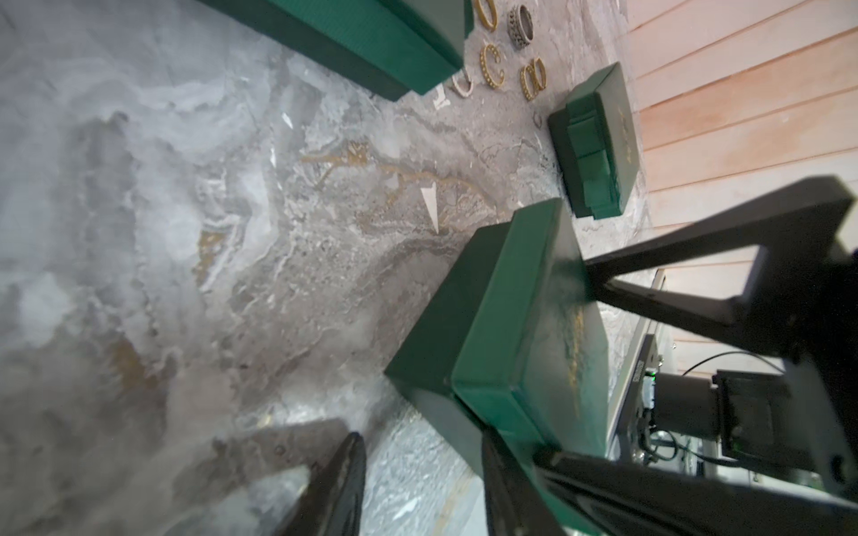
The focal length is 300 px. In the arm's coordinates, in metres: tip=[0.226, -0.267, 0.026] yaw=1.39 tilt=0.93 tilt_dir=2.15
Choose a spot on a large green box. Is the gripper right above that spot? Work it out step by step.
Large green box: pixel (502, 358)
Where the gripper would land: (390, 430)
Offset right in the picture ~ 0.001 m
Offset up in the picture ~ 0.028 m
Picture right, in the arm's axes = (cos(yaw), sin(yaw)) = (cos(1.39), sin(1.39)) = (0.180, 0.984)
Picture up, in the arm's axes = (-sin(yaw), cos(yaw)) = (-0.984, 0.180)
Move = offset right * picture right + offset up * picture up = 0.001 * (0.180, 0.984) + 0.028 * (-0.984, 0.180) = (-0.027, 0.006) m
New position = tip + move = (0.226, -0.267) + (-0.027, 0.006) = (0.199, -0.261) m
Length of the move = sqrt((-0.027)**2 + 0.006**2) = 0.028 m
Lined up (within 0.02 m)? 0.028 >= 0.02, so no
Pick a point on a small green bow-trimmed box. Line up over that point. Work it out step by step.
Small green bow-trimmed box: pixel (591, 127)
Where the gripper would land: (390, 430)
Offset right in the picture ~ 0.136 m
Offset up in the picture ~ 0.150 m
Picture right, in the arm's axes = (cos(yaw), sin(yaw)) = (cos(1.39), sin(1.39)) = (0.180, 0.984)
Picture up, in the arm's axes = (-sin(yaw), cos(yaw)) = (-0.984, 0.180)
Move = offset right * picture right + offset up * picture up = 0.136 * (0.180, 0.984) + 0.150 * (-0.984, 0.180) = (-0.123, 0.161) m
New position = tip + move = (0.226, -0.267) + (-0.123, 0.161) = (0.103, -0.106) m
Length of the move = sqrt((-0.123)**2 + 0.161**2) = 0.203 m
Lined up before moving (within 0.02 m)? 0.203 >= 0.02, so no
